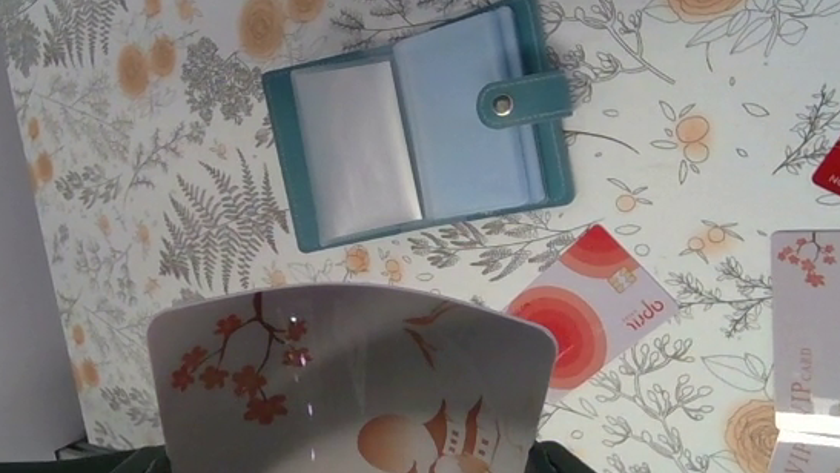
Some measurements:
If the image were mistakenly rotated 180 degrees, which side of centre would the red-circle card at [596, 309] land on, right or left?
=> Left.
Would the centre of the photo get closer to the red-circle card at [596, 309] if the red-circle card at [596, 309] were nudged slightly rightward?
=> No.
